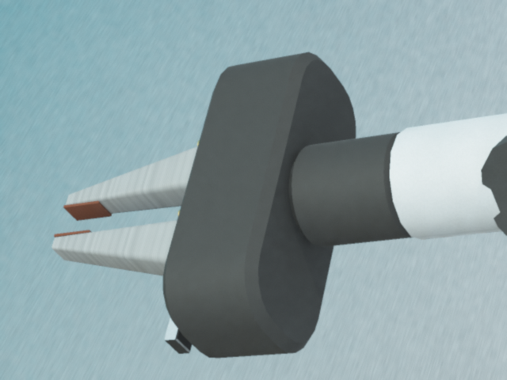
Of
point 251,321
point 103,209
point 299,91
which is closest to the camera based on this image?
point 251,321

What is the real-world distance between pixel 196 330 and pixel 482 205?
0.119m

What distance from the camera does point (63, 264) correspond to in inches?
88.42

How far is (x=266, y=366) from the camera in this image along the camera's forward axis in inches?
83.23

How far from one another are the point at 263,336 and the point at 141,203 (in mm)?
106

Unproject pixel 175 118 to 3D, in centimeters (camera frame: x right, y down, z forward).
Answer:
(-12.8, -11.7, 247.8)

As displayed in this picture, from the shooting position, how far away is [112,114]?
8.145 feet

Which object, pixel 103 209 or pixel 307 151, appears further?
pixel 103 209

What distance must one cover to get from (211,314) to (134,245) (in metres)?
0.068

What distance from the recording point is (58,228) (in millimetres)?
2298

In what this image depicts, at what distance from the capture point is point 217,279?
56.1cm

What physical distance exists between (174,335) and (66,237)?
0.088m

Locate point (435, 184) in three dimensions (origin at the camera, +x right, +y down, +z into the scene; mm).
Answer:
(66, -2, 548)

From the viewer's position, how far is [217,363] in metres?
2.116

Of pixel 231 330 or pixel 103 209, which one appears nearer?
pixel 231 330

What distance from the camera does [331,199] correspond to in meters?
0.571

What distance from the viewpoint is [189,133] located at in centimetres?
245.3

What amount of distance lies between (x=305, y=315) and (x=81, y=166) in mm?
1836

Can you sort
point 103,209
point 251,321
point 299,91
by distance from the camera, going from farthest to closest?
point 103,209
point 299,91
point 251,321

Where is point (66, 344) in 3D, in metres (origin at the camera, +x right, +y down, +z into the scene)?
(-0.263, 0.218, 2.137)

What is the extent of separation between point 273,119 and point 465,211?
9.0cm

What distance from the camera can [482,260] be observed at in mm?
2262

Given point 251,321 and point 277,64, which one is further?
point 277,64
